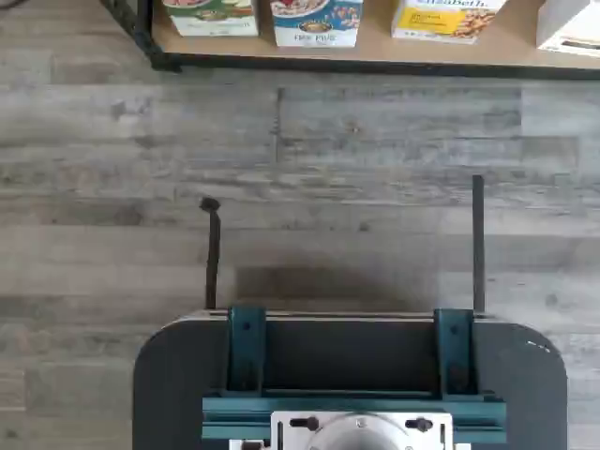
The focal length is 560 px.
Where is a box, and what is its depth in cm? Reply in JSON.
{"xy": [316, 21], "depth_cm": 81.2}
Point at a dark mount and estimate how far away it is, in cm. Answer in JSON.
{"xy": [352, 376], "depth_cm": 66.3}
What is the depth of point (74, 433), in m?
1.000
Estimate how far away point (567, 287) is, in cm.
98.4
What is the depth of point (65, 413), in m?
1.001
